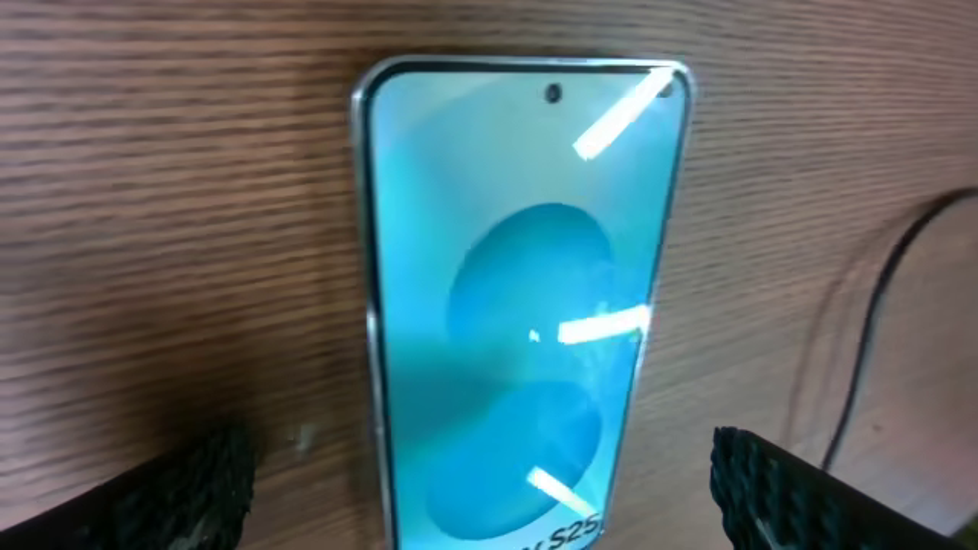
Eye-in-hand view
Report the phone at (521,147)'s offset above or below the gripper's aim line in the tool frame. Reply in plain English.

In the tool frame, the vertical correction needed to align with the phone at (521,147) is 5.3 cm up.

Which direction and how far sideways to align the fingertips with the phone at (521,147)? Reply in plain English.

The lateral offset of the phone at (521,147) from the gripper fingertips is 0.7 cm right.

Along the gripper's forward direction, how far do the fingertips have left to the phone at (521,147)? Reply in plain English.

The gripper's remaining advance to be level with the phone at (521,147) is 2.4 cm.

